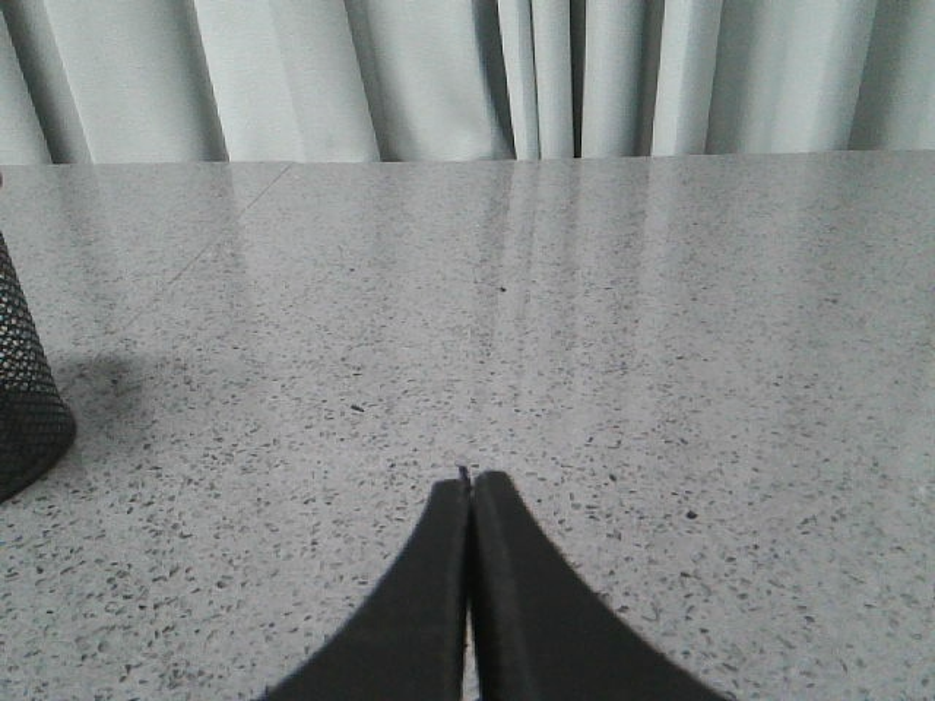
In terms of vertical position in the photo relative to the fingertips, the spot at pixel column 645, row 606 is further down.
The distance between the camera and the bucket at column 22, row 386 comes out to 9.5 inches.
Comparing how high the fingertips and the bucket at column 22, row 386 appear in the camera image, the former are lower.
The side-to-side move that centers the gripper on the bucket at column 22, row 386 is 5.9 inches to the left.
